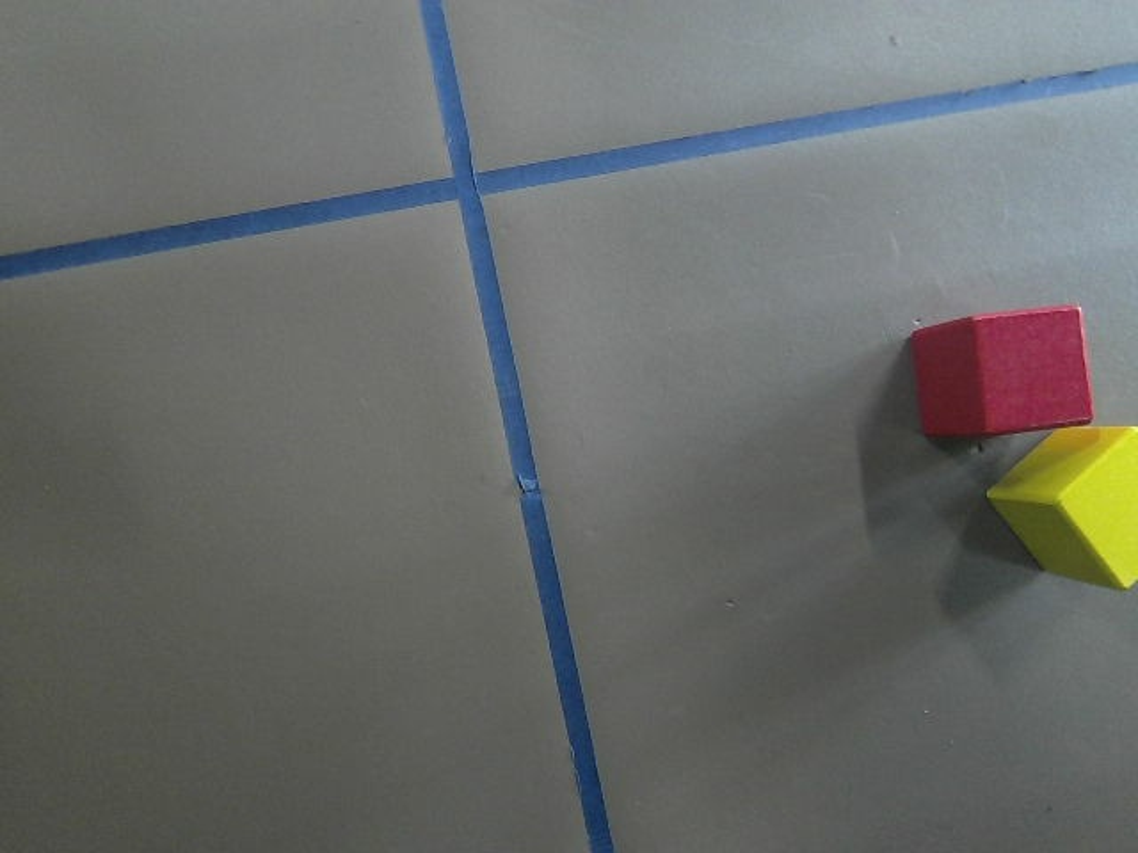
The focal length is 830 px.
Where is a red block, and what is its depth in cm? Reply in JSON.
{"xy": [1005, 372], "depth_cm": 32.9}
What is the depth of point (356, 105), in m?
0.355
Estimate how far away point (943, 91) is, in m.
0.382
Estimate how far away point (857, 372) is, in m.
0.375
